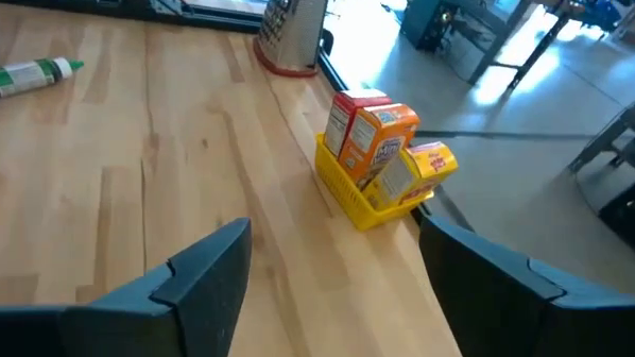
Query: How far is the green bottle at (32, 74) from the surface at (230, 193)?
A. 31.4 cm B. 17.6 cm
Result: A
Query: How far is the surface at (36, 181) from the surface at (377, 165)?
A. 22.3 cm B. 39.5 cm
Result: B
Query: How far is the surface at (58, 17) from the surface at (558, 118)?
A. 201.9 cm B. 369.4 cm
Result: B
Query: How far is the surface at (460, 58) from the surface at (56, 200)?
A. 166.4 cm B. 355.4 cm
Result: B
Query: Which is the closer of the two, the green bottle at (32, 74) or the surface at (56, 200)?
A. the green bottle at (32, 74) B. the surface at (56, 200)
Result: B
